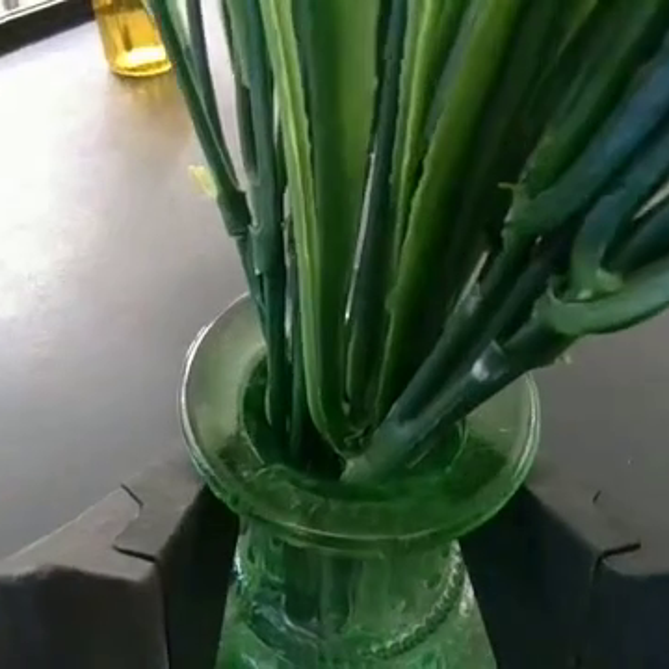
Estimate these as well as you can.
**Question:** How far is the green vase seen at (355, 502) from my fingertips?
(1) 0.01 meters (2) 0.02 meters (3) 0.05 meters (4) 0.03 meters
**Answer:** 4

